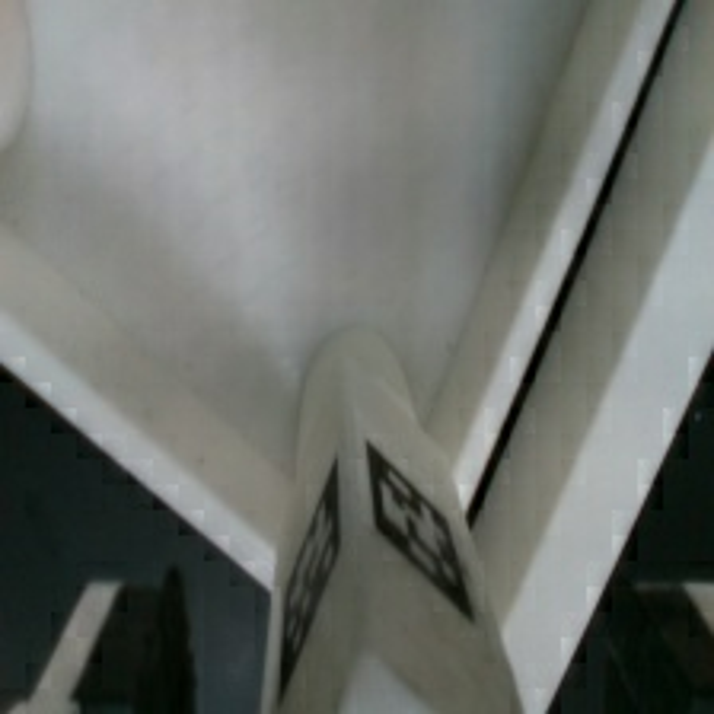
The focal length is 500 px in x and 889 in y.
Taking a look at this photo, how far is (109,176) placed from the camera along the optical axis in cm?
13.3

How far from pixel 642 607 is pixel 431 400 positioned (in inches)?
3.06

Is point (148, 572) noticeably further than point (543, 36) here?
Yes

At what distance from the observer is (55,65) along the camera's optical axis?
0.417 feet

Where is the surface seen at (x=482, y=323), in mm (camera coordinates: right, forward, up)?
(33, 139, 4)

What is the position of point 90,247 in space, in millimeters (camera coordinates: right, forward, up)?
(-73, 135, 16)

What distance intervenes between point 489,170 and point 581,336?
3.6cm

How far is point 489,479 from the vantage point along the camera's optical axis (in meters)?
0.16

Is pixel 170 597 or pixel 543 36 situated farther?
pixel 543 36

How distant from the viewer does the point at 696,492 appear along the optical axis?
16.4cm

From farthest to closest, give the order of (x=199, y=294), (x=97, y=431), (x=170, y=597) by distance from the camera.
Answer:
(x=199, y=294) > (x=97, y=431) > (x=170, y=597)

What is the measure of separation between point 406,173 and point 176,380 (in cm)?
7.3

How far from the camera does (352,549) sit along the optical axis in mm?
74

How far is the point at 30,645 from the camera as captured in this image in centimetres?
15.8

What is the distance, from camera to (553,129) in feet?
0.45

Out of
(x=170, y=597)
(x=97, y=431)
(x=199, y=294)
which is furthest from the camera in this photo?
(x=199, y=294)

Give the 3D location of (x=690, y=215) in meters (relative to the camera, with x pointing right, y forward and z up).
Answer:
(0.078, 0.120, 0.018)

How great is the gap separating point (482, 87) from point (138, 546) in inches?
4.96

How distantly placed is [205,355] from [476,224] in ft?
0.26

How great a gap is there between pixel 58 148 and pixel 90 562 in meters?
0.07

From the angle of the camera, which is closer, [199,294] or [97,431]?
[97,431]

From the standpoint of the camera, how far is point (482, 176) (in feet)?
0.46

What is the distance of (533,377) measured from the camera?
0.15 meters
